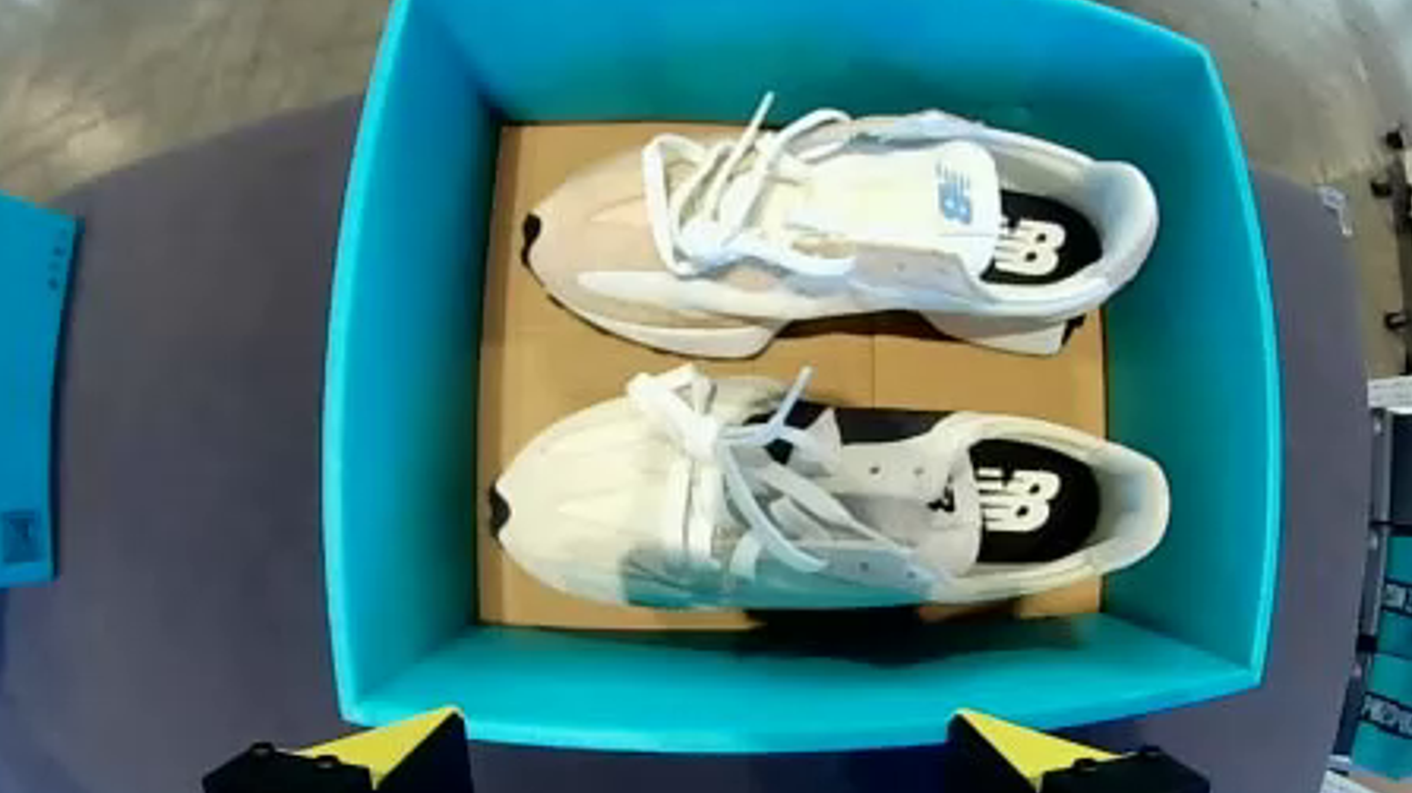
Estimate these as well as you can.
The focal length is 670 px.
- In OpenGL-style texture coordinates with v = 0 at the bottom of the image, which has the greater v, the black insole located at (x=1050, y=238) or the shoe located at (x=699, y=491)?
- The black insole
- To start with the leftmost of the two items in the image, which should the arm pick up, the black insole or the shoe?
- The shoe
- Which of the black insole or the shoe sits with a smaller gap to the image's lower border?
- The shoe
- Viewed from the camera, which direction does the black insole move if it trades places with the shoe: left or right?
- Left
